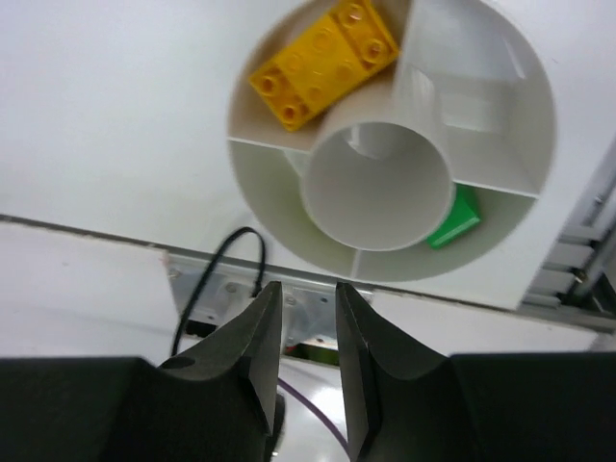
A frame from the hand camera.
1. In image terms, is the small orange lego at <349, 45> left of the end effector?
no
2. Which direction, left or right, aligns the end effector with the green lego at <463, 218>?
right
3. how far forward along the gripper's pointing direction is the small orange lego at <349, 45> relative to the finger tips
[millimeters] Just the number.
86
4. tcp to the green lego at <463, 218> along the approach axis, how far
[millimeters] Just the number.
61
